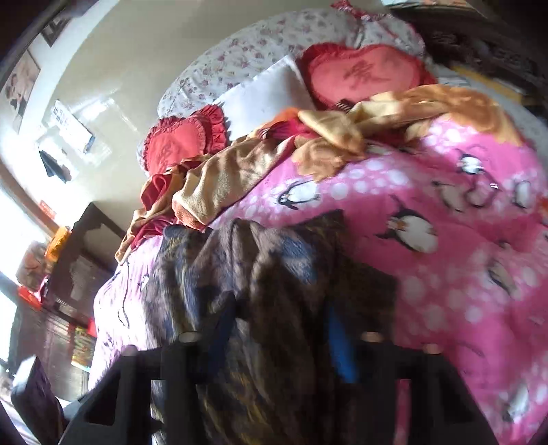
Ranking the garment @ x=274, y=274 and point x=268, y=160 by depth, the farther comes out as point x=268, y=160.
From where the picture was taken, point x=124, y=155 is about 102.8 cm away.
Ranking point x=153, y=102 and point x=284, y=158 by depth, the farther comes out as point x=153, y=102.
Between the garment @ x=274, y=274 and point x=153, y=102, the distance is 122.5 cm.
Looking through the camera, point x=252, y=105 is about 52.5 cm away.
